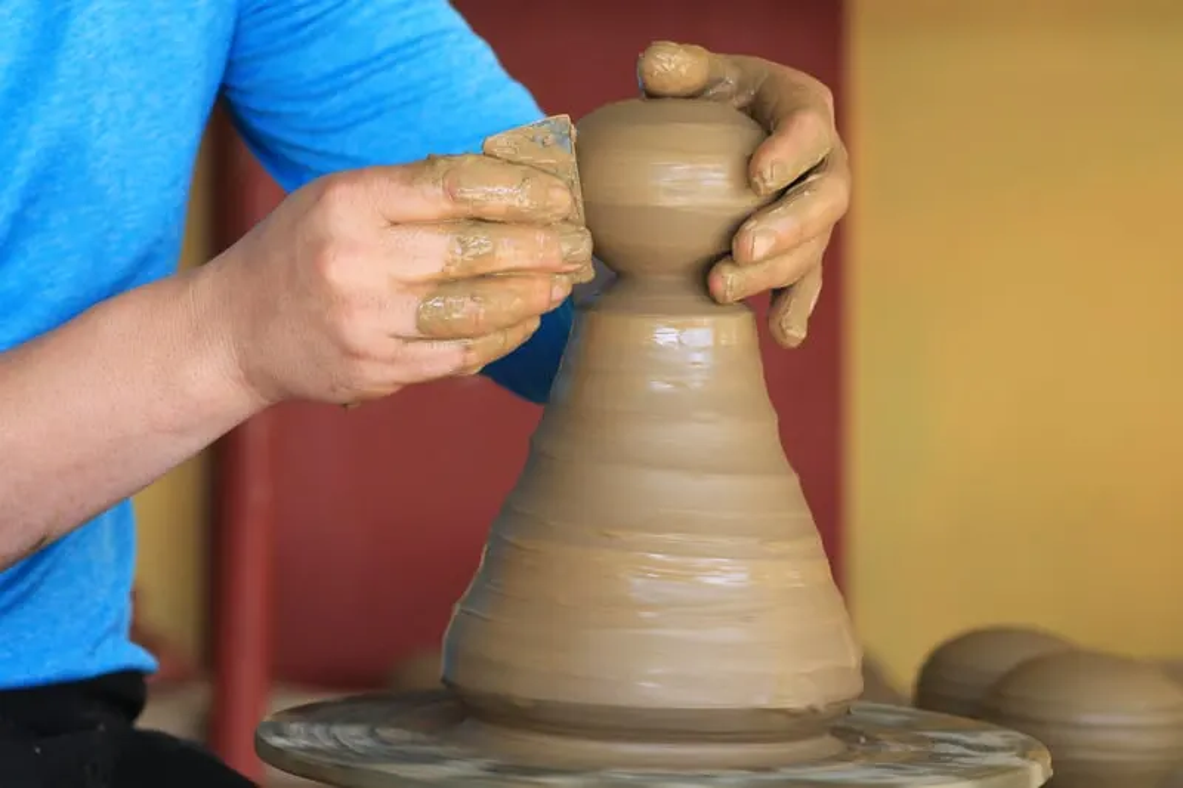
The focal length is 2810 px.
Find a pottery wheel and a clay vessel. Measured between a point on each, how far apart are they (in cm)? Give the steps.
Pottery wheel: at (463, 762), depth ≈ 114.6 cm
Clay vessel: at (657, 485), depth ≈ 117.1 cm
Offset across the image ≈ 13.7 cm
Depth offset = 117.1 - 114.6 = 2.5 cm
Distance = √(offset across the image² + depth offset²) = √(13.7² + 2.5²) = 13.9 cm
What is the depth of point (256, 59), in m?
1.42
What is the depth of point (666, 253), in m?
1.20
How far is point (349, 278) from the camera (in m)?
1.08
